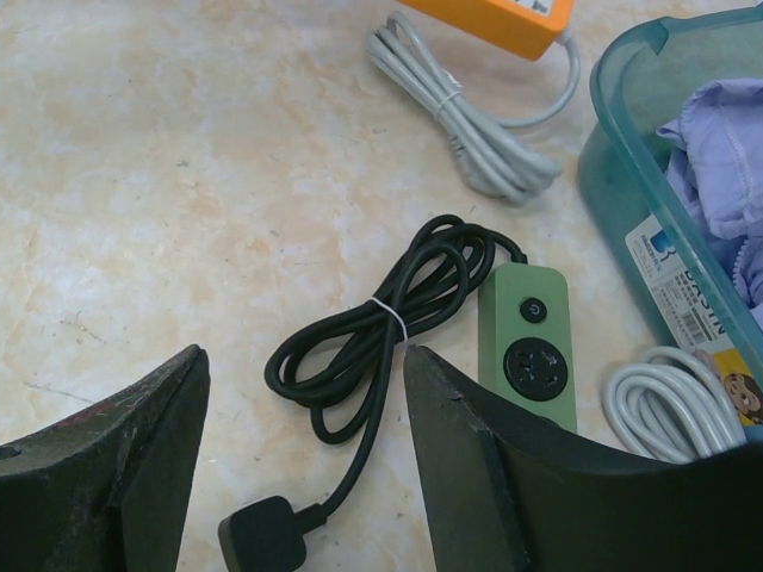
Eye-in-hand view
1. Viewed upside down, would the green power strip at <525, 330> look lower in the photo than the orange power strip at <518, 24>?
No
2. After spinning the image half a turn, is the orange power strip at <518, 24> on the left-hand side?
Yes
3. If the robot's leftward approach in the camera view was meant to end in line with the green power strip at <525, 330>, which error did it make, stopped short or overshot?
Overshot
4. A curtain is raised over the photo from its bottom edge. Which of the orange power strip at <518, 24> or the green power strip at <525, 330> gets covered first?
The green power strip
